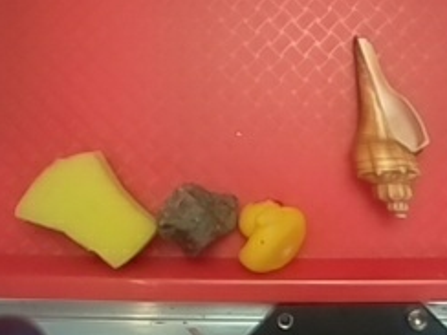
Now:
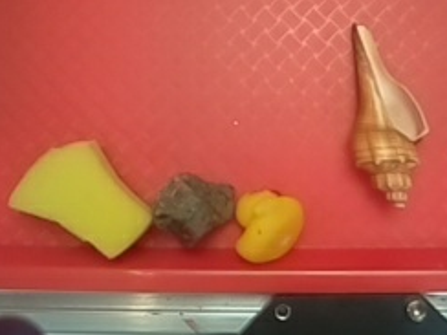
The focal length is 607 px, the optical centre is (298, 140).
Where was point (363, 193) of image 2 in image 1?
[365, 203]
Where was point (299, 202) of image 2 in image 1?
[301, 212]
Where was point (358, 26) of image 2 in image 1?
[359, 39]
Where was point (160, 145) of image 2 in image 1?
[164, 156]
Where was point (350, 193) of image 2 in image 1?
[352, 203]
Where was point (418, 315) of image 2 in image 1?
[419, 324]
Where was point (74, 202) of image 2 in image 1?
[79, 212]
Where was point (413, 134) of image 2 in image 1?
[413, 145]
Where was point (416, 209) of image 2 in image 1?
[417, 219]
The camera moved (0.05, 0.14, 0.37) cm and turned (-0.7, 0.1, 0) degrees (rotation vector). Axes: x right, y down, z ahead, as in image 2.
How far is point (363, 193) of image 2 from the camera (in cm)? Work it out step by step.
Match in image 1: (365, 203)
Lens distortion: small
With the camera's turn undone = (365, 203) rotated by (0.7, -0.1, 0) degrees = (364, 196)
Disparity in y = 196 − 193 = 3 px, too small to triangulate
Estimated depth ≈ 28.2 cm
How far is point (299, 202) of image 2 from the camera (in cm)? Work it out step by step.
Match in image 1: (301, 212)
Lens distortion: small
With the camera's turn undone = (301, 212) rotated by (0.7, -0.1, 0) degrees = (300, 204)
Disparity in y = 204 − 202 = 2 px, too small to triangulate
Estimated depth ≈ 28.1 cm
